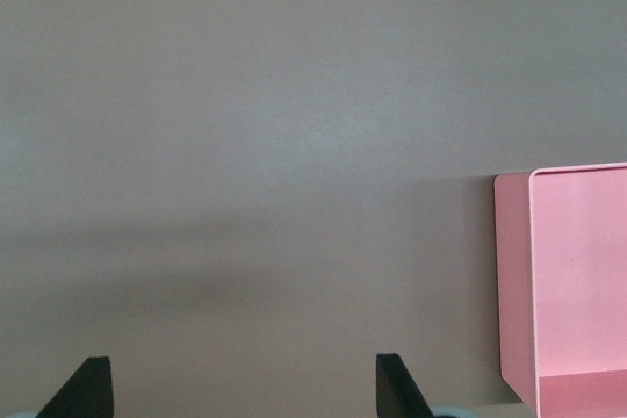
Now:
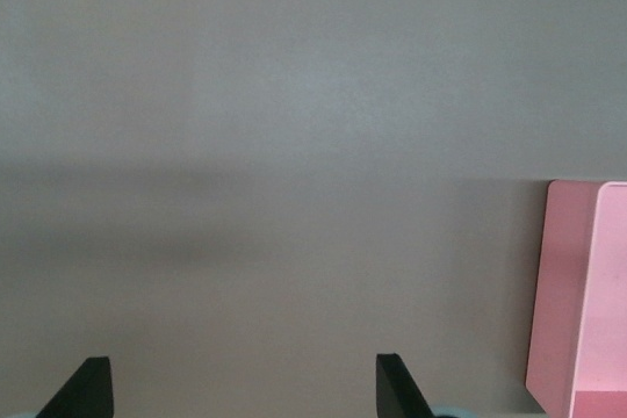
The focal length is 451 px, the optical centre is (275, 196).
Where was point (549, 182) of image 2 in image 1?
[494, 177]
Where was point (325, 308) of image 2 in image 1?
[298, 317]
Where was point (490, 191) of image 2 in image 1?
[440, 191]
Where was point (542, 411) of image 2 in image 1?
[519, 400]
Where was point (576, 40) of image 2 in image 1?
[500, 46]
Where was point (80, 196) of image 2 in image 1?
[60, 232]
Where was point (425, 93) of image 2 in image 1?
[368, 107]
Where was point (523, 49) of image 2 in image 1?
[452, 59]
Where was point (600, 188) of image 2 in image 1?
[530, 177]
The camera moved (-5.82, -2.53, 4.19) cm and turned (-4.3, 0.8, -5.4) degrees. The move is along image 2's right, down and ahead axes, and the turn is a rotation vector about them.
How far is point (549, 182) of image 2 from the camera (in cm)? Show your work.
In image 1: (494, 177)
Lens distortion: small
With the camera's turn undone = (494, 177) rotated by (4.3, -0.8, 5.4) degrees = (490, 164)
Shift in x = 490 - 549 = -59 px
Pixels from centre = 490 - 275 = 215 px
Depth = (focal length · move right - pixels from centre · move ahead) / shift = (451 · (-5.82) - 215 · 4.19) / (-59) = (-2624.82 - 900.85) / (-59) = -3525.67 / (-59) = 59.8 cm
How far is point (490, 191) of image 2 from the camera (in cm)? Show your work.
In image 1: (440, 191)
Lens distortion: small
With the camera's turn undone = (440, 191) rotated by (4.3, -0.8, 5.4) degrees = (435, 172)
Shift in x = 435 - 490 = -55 px
Pixels from centre = 435 - 275 = 160 px
Depth = (focal length · move right - pixels from centre · move ahead) / shift = (451 · (-5.82) - 160 · 4.19) / (-55) = (-2624.82 - 670.4) / (-55) = -3295.22 / (-55) = 59.9 cm
